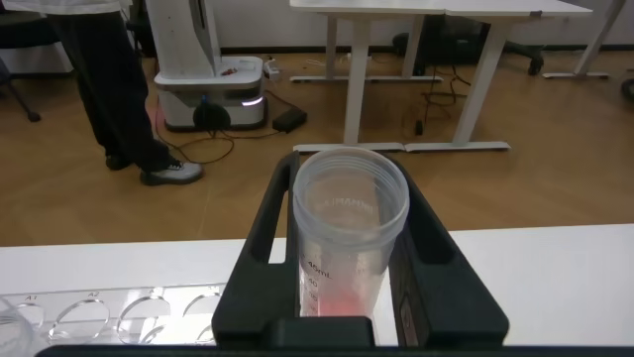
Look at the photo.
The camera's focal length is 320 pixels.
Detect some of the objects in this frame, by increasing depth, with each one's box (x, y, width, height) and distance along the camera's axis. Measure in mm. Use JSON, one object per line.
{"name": "white desk", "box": [0, 224, 634, 122], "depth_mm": 283}
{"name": "white mobile robot", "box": [147, 0, 119, 131], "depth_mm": 1691}
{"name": "black power adapter", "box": [272, 106, 35, 27], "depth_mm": 1852}
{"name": "white desk", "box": [543, 0, 82, 79], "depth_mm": 2392}
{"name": "white power strip", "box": [264, 59, 16, 22], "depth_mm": 2401}
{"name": "black office chair", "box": [392, 15, 152, 60], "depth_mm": 2679}

